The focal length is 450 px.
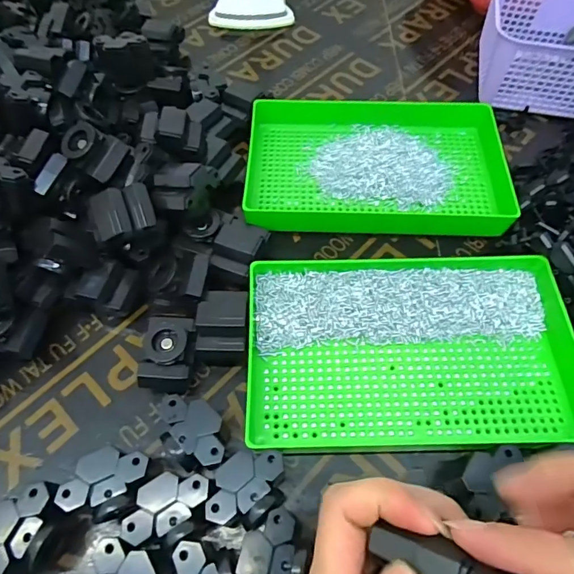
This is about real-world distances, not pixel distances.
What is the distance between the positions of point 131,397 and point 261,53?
1.459 feet

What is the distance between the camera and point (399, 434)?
0.33 m

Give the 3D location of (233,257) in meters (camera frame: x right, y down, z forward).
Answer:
(-0.045, -0.025, 0.380)

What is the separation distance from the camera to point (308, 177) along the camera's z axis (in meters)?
0.45

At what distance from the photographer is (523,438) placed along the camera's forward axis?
326 millimetres

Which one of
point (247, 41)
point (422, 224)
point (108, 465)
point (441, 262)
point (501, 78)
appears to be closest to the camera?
point (108, 465)

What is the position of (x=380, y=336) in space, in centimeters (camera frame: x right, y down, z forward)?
(7.5, 4.0, 36.1)

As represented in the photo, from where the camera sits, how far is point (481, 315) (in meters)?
0.36

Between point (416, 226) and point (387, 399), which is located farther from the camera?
point (416, 226)

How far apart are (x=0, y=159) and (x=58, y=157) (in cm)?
4.3

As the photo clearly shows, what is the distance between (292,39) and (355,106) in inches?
6.81

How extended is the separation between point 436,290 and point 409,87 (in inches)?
11.61

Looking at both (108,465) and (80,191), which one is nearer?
(108,465)

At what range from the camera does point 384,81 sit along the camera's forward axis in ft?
1.78

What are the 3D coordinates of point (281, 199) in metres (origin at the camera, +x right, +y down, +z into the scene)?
(-0.005, -0.085, 0.440)

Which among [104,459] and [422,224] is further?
[422,224]

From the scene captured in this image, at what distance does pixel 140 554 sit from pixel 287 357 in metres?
0.16

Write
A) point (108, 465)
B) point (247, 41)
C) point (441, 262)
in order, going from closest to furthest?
point (108, 465) < point (441, 262) < point (247, 41)

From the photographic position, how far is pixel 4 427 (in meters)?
0.35

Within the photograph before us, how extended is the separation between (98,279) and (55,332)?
2.35 inches

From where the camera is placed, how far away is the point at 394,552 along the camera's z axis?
174 mm

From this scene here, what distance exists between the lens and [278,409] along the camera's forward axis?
34.0cm

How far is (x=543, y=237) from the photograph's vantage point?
360mm
